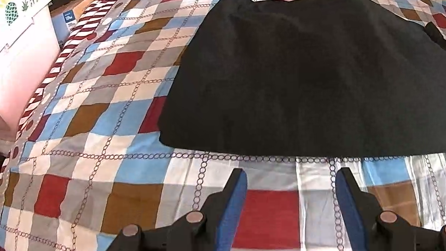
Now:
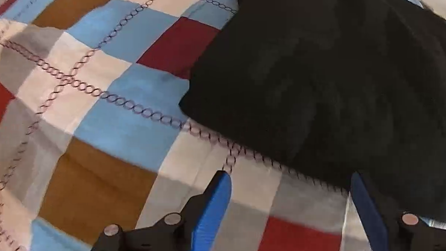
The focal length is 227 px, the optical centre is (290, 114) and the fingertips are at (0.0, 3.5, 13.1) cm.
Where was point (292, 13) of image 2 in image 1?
[200, 70]
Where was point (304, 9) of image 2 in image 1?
[208, 62]
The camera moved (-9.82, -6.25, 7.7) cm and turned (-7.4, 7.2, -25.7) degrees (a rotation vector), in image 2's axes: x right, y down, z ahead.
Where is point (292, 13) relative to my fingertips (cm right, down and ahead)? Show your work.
Match in image 1: (200, 70)
Lens distortion: too large to triangulate
Depth ~ 15.9 cm
Right of the camera ~ 0.2 cm
Down from the camera ~ -7.6 cm
From the fingertips = (right, down, depth) - fingertips = (0.2, -7.6, 15.9) - (0.0, 3.5, 13.1) = (0.2, -11.1, 2.8) cm
Would closing now pinch that exact spot? no
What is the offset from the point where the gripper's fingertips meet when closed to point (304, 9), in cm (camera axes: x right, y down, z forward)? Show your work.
Match in image 1: (208, 62)
Lens distortion: too large to triangulate
Depth ~ 16.7 cm
Right of the camera ~ 1.2 cm
Down from the camera ~ -8.4 cm
From the fingertips = (right, down, depth) - fingertips = (1.2, -8.4, 16.7) - (0.0, 3.5, 13.1) = (1.2, -11.9, 3.6) cm
Would closing now pinch that exact spot? no
